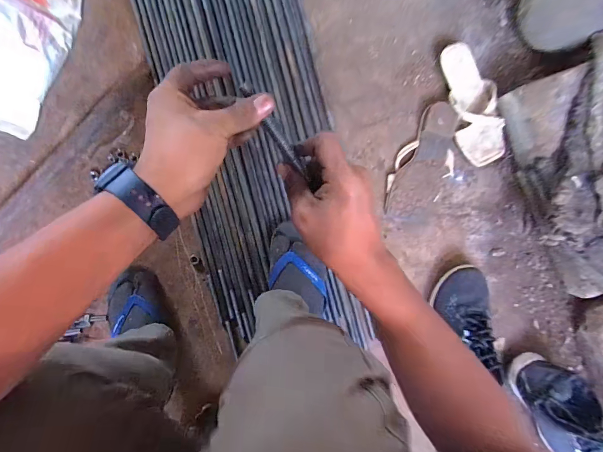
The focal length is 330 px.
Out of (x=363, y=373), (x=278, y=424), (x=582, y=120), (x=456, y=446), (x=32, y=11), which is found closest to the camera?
(x=278, y=424)

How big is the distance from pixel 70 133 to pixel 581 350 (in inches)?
43.84

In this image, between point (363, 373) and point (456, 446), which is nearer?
point (363, 373)

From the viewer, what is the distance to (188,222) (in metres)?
0.642

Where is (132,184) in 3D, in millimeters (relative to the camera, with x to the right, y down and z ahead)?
(-114, -28, 210)

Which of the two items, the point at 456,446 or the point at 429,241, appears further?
the point at 429,241

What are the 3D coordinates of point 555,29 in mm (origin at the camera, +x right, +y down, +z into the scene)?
(495, -389, 696)

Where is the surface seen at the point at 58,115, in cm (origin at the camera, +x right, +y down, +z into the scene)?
(-49.7, -22.7, 62.4)

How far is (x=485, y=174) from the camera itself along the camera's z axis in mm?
715

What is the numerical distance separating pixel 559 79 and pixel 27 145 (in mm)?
1024

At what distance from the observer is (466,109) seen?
0.709 metres

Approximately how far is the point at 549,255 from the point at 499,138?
0.847 feet

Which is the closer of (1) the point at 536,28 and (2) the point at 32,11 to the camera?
(2) the point at 32,11

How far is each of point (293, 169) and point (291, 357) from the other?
156 mm

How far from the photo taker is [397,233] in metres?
0.704

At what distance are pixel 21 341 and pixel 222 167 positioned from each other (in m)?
0.488

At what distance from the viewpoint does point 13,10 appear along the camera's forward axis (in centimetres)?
51.2

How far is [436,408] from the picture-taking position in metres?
0.317

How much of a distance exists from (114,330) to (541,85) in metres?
0.912

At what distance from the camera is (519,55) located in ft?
2.401

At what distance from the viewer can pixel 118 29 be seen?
634 mm

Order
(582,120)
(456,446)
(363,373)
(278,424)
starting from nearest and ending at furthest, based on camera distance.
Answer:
(278,424) < (363,373) < (456,446) < (582,120)

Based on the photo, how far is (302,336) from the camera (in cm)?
24.6
